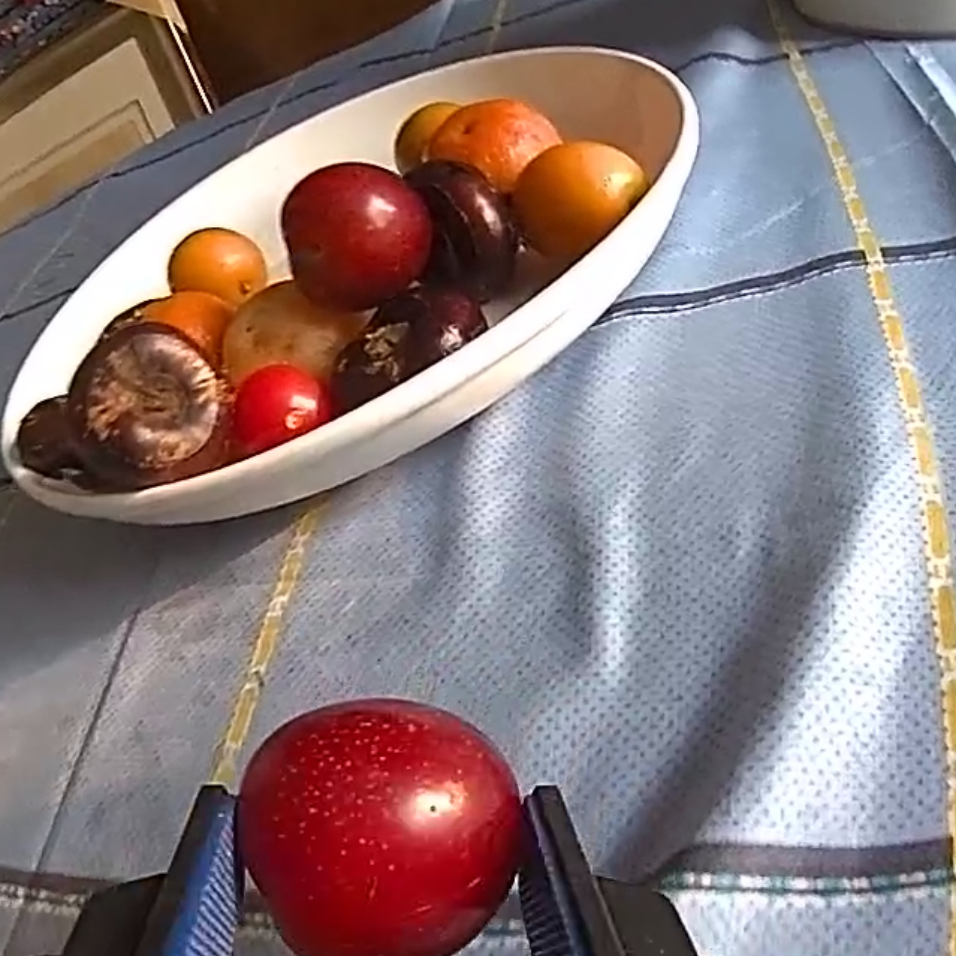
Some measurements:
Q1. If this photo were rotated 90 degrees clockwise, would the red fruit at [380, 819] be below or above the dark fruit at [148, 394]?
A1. Below

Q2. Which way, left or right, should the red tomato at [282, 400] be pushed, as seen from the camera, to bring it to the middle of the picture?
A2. Right

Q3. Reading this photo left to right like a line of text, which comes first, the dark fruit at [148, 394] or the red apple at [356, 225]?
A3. The dark fruit

